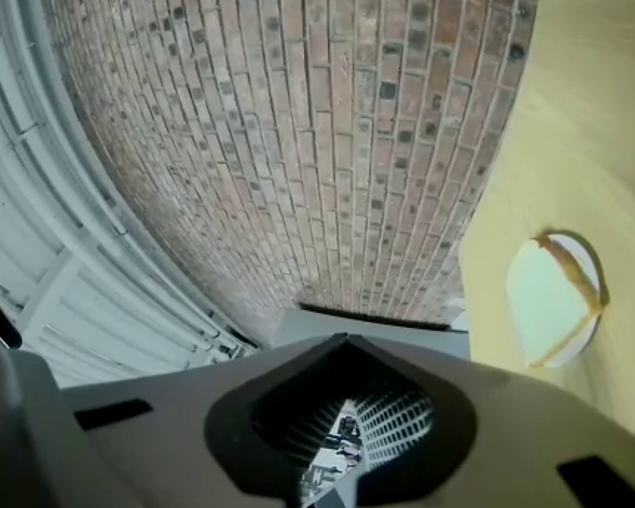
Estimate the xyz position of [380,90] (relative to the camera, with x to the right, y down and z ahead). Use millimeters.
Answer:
(153, -419, 470)

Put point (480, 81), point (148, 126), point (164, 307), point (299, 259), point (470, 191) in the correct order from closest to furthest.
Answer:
point (480, 81), point (470, 191), point (148, 126), point (299, 259), point (164, 307)

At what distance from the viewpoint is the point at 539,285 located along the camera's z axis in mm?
205

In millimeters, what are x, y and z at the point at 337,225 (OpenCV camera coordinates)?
(82, -120, 918)

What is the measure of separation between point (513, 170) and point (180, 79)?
96.3cm

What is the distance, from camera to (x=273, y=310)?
2.040m

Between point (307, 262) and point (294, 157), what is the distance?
0.618 meters

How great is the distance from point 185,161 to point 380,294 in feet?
4.011

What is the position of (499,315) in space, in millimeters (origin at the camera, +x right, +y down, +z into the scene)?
(311, 114, 309)

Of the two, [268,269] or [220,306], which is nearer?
[268,269]

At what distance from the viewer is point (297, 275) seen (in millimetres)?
1364

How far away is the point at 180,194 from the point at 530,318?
135.3 centimetres

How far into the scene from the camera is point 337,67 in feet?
1.482

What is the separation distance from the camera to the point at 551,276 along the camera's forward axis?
18.4 centimetres

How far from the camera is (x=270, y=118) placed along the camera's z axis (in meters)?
0.620

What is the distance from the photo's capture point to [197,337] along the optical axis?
87.69 inches

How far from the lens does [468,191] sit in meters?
0.611

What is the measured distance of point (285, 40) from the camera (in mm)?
424

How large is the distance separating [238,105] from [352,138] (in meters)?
0.379

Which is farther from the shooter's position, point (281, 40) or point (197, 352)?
point (197, 352)

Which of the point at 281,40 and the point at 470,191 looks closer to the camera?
the point at 281,40

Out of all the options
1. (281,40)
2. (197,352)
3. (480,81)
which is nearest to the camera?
(480,81)

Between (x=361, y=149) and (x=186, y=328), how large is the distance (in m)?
2.310
